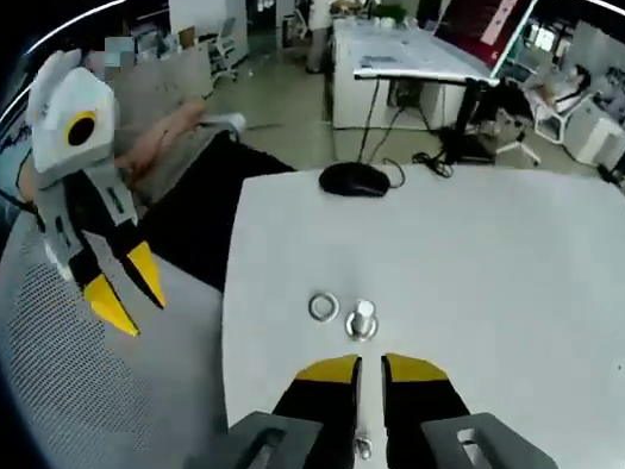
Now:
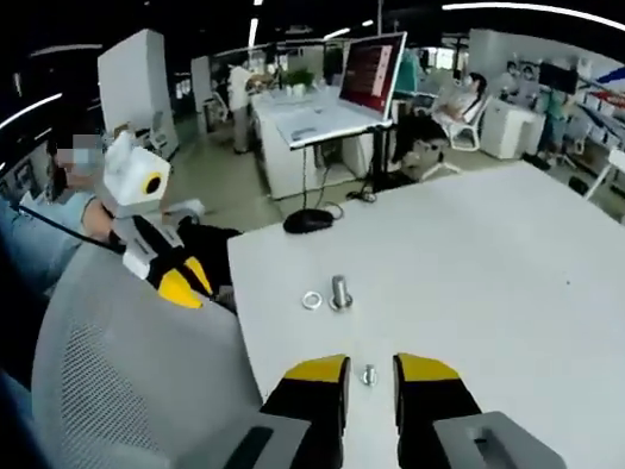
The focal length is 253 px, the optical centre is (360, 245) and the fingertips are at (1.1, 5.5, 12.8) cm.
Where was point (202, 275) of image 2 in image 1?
[152, 273]
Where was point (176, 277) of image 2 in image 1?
[102, 289]
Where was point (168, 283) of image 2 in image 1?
[91, 298]
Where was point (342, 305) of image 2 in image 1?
[361, 333]
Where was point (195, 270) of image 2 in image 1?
[141, 266]
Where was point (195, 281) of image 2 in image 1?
[140, 281]
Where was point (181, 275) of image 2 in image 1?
[110, 283]
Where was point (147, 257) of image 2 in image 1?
[67, 253]
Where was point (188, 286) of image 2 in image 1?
[118, 298]
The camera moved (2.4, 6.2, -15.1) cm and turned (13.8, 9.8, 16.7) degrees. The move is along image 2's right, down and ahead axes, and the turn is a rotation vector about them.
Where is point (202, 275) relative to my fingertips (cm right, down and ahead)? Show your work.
Same point in image 1: (152, 273)
Lens distortion: too large to triangulate
Depth ≈ 24.5 cm
Right of the camera ≈ -18.0 cm
Down from the camera ≈ 3.4 cm
From the fingertips = (right, down, depth) − fingertips = (-18.0, 3.4, 24.5) − (1.1, 5.5, 12.8) = (-19.1, -2.1, 11.7) cm
Is that point where the fingertips would close? no
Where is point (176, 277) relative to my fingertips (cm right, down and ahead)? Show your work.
Same point in image 1: (102, 289)
Lens distortion: too large to triangulate
Depth ≈ 20.3 cm
Right of the camera ≈ -18.5 cm
Down from the camera ≈ 3.3 cm
From the fingertips = (right, down, depth) − fingertips = (-18.5, 3.3, 20.3) − (1.1, 5.5, 12.8) = (-19.6, -2.2, 7.5) cm
Is that point where the fingertips would close? no
